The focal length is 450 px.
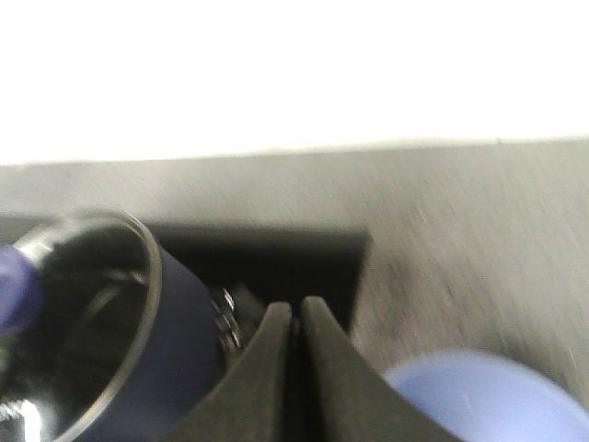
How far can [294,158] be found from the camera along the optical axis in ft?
1.698

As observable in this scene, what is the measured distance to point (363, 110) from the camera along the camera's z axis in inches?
17.76

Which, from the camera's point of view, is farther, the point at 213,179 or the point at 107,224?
the point at 213,179

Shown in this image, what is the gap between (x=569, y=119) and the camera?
1.328ft

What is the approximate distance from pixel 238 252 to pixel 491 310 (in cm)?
24.4

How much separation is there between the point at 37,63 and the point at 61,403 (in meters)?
0.394

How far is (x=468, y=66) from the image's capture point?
0.383 metres

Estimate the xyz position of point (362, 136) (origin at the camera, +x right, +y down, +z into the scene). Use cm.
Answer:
(6.9, -8.0, 48.5)

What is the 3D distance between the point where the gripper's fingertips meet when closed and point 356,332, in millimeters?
266

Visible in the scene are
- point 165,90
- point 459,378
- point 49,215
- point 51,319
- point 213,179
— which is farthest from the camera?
point 49,215

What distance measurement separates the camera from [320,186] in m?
0.478

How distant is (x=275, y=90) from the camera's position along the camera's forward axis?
457mm

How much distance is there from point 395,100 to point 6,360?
37.0 cm

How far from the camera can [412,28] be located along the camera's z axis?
367mm

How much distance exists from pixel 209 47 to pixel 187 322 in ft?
0.865

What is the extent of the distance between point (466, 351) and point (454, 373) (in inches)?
2.81

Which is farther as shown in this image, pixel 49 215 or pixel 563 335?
pixel 49 215

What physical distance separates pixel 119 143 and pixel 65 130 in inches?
2.89

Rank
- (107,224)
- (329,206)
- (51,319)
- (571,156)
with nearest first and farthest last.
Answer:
1. (51,319)
2. (107,224)
3. (571,156)
4. (329,206)

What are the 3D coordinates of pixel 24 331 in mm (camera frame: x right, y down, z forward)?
(-172, 75, 285)

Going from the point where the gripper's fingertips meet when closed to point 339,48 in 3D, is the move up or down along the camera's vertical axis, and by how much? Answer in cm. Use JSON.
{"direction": "up", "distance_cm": 17.5}

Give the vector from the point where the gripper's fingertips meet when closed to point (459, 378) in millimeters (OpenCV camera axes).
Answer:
(94, 67, 150)

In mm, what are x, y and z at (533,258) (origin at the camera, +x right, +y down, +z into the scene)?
(182, 36, 352)

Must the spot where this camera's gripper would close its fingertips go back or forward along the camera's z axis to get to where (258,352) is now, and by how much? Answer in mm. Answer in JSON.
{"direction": "back", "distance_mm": 31}

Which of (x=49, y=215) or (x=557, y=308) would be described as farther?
(x=49, y=215)

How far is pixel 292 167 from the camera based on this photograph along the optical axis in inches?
20.15

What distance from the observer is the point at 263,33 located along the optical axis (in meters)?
0.406
